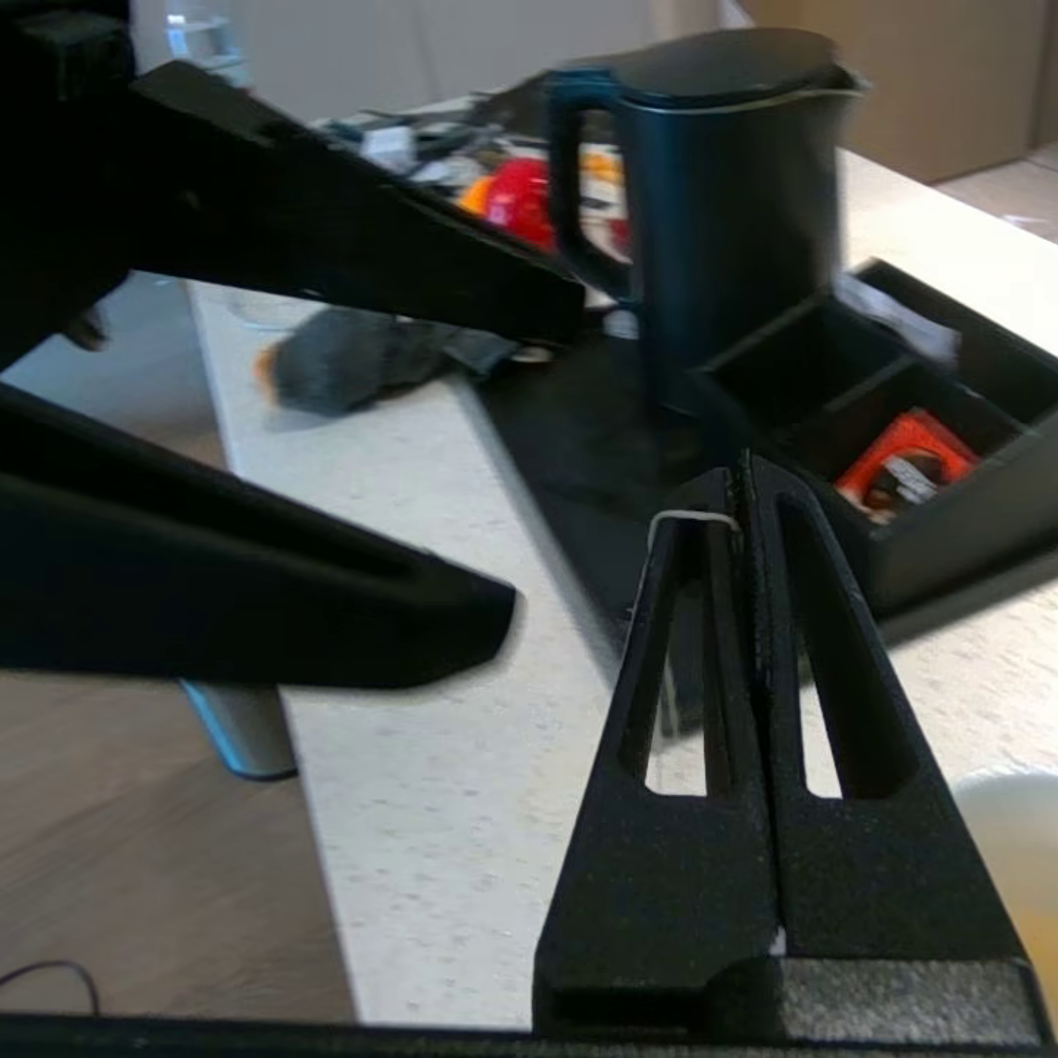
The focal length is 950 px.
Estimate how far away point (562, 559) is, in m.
0.500
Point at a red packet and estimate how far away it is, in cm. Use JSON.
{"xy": [914, 460], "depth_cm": 43.8}
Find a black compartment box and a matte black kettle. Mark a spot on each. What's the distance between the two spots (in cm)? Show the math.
Black compartment box: pixel (1013, 409), depth ≈ 43.2 cm
Matte black kettle: pixel (725, 100), depth ≈ 45.7 cm
Offset across the image ≈ 20.1 cm
Depth offset = 45.7 - 43.2 = 2.5 cm
Total distance = √(offset across the image² + depth offset²) = √(20.1² + 2.5²) = 20.3 cm
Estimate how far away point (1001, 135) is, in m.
2.587
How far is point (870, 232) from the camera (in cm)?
73.6
